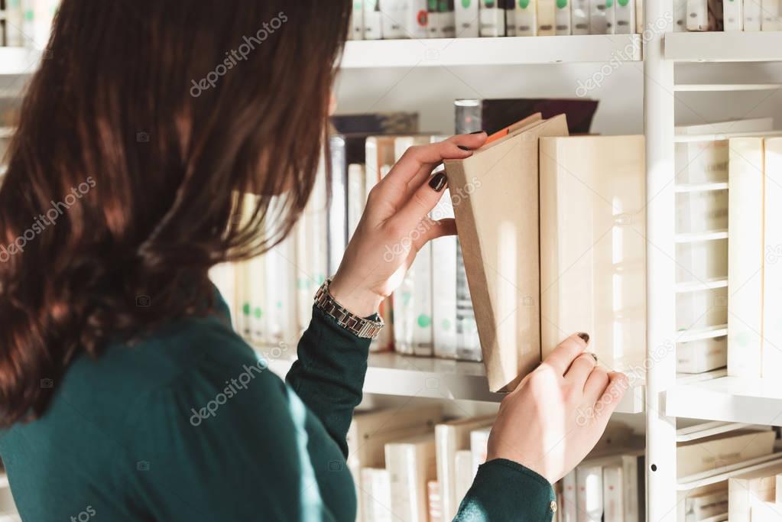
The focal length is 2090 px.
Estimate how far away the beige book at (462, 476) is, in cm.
219.9
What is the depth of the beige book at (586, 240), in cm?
196.3
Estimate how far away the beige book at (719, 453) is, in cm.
208.9
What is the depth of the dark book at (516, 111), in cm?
211.7
